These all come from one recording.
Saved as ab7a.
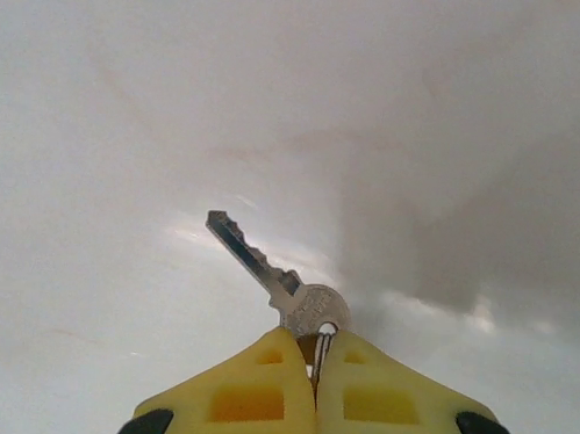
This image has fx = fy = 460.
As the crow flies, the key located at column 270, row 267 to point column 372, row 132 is 42 mm.
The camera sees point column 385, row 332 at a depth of 116 mm.
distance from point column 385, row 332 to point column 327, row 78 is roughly 64 mm
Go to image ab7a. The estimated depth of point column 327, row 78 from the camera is 100 mm.
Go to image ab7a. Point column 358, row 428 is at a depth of 61 mm.
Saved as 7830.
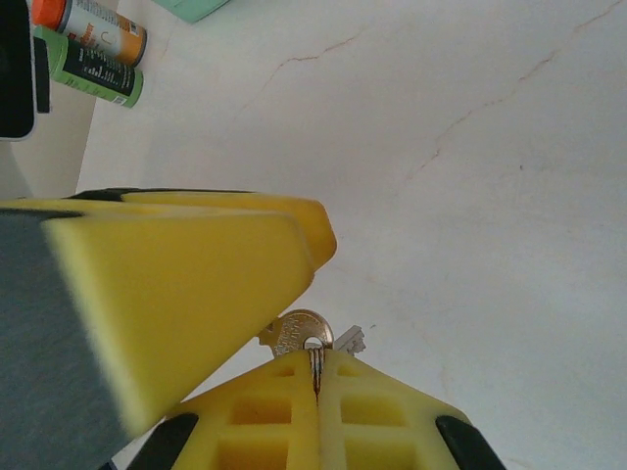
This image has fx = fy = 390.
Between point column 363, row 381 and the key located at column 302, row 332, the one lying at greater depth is the key located at column 302, row 332.
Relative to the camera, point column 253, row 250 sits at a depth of 66 mm.
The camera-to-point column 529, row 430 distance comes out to 163 mm.
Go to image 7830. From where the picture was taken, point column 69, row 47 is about 407 mm away.
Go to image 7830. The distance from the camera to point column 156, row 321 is 55 mm.
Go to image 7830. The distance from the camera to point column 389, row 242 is 219 mm.
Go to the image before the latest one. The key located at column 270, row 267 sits 115 mm from the camera.
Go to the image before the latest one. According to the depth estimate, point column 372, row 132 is 101 mm from the camera.
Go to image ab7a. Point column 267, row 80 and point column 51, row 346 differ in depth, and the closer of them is point column 267, row 80.
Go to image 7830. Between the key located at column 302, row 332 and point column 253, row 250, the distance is 45 mm.
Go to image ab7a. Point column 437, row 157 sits 98 mm from the camera.
